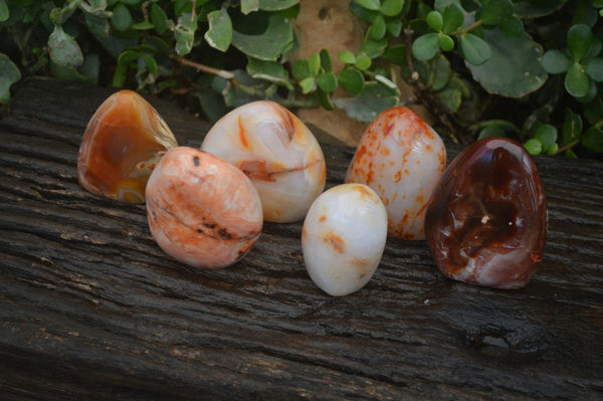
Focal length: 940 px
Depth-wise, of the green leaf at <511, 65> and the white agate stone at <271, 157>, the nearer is the white agate stone.
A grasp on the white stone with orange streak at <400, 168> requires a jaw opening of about 2 inches.
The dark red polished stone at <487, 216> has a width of 2 inches.
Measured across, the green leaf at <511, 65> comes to 2 inches.
